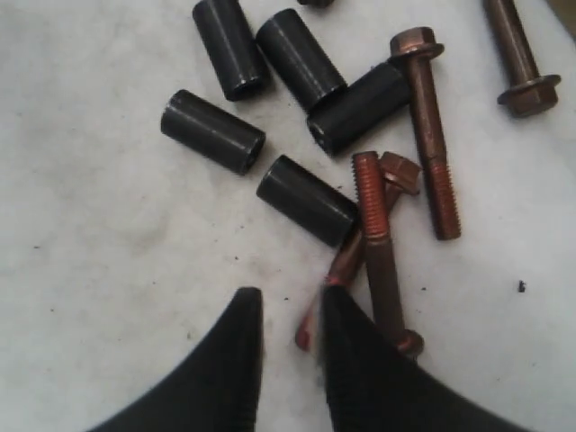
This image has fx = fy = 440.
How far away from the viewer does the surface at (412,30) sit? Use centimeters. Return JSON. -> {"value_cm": 15.2}
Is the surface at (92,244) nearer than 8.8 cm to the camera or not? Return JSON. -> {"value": false}
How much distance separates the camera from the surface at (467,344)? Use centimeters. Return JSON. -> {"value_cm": 15.7}
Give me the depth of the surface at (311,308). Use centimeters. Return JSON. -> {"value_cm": 15.8}
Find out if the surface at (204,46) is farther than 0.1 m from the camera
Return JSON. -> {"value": true}
